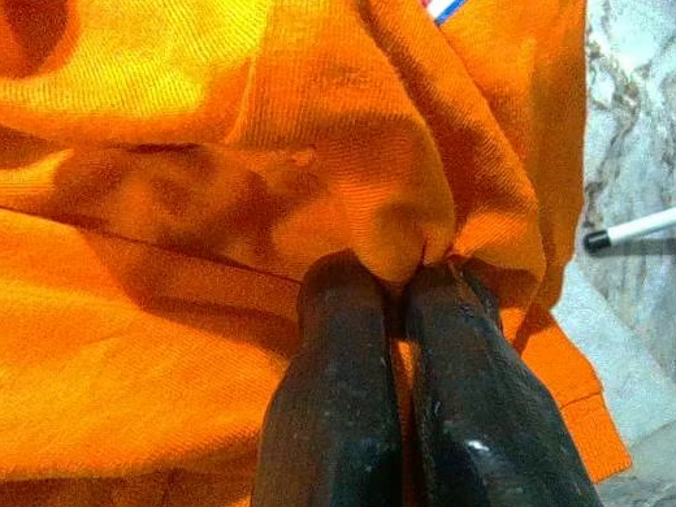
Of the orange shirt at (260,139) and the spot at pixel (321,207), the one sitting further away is the spot at pixel (321,207).
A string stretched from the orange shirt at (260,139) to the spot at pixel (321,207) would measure 26 millimetres.
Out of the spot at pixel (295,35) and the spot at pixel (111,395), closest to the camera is the spot at pixel (295,35).
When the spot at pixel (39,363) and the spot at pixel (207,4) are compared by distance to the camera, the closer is the spot at pixel (207,4).
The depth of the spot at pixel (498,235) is 86 millimetres.
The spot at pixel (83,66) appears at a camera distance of 68 millimetres.
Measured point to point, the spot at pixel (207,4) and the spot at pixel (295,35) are 13 millimetres apart.
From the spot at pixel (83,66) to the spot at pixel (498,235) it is 65 millimetres.
